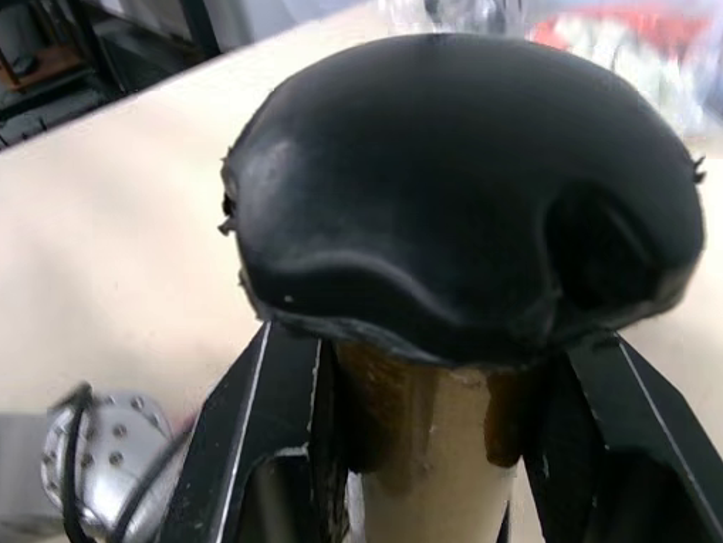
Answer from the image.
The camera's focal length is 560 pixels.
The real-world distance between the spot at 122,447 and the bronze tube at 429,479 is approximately 8.6 inches.
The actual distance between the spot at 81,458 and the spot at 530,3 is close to 27.5 inches.
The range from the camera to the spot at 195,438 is 2.4 inches.
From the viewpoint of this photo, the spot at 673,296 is 2.3 inches away.
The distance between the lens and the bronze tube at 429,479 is 2.9 inches.
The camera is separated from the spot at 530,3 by 26.9 inches.
